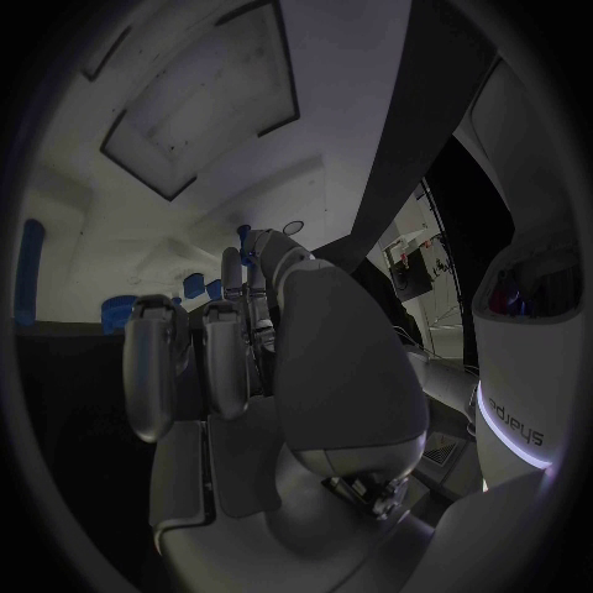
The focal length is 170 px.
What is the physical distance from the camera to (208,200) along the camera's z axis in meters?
0.095

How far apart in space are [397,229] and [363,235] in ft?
4.252

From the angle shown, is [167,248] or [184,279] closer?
[167,248]

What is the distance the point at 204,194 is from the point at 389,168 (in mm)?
163

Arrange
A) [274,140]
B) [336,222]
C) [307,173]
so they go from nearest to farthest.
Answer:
1. [274,140]
2. [307,173]
3. [336,222]

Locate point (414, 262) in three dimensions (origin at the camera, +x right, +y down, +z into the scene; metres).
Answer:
(1.254, -0.279, 1.434)

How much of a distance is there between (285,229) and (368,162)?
0.091 meters

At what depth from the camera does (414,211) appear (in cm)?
128.7

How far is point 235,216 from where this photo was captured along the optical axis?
11.6 centimetres

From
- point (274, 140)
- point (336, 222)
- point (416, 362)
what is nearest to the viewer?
point (274, 140)

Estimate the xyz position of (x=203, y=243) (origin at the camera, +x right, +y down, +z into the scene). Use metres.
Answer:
(-0.078, -0.037, 0.131)

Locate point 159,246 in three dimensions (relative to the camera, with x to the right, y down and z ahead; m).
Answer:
(-0.107, -0.032, 0.107)

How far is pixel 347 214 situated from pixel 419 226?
5.504 feet

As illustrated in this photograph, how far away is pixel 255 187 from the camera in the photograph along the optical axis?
3.90 inches

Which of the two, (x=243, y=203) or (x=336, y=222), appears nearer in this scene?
(x=243, y=203)

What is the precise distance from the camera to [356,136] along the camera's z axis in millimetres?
85

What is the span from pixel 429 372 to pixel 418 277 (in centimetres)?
140.9

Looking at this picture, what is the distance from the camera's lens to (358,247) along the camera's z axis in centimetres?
35.2

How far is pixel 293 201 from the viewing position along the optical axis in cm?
12.4

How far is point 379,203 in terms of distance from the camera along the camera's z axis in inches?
7.46

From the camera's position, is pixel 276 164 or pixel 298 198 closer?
pixel 276 164

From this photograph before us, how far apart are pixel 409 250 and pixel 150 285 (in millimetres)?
1938

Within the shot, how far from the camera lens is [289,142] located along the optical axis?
0.251 feet
